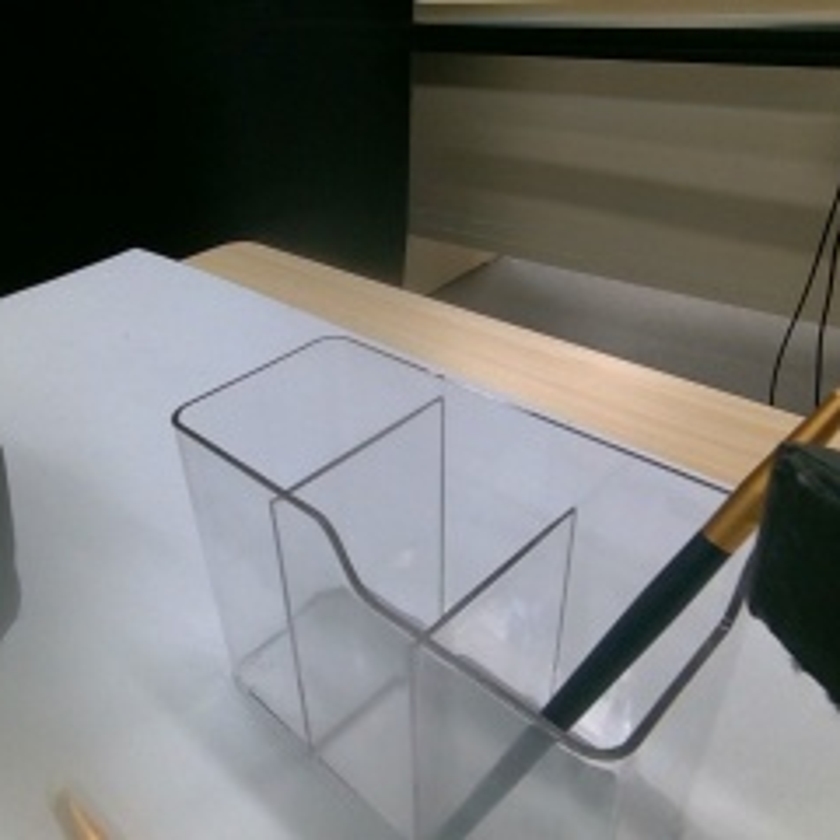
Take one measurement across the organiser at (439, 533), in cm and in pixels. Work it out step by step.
True size ≈ 11.0 cm
Edges: (361, 795), (513, 407)
Size in the image = sqrt((513 - 361)^2 + (795 - 407)^2) = 417 px
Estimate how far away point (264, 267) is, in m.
0.610
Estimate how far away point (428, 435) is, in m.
0.203
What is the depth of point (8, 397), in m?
0.420
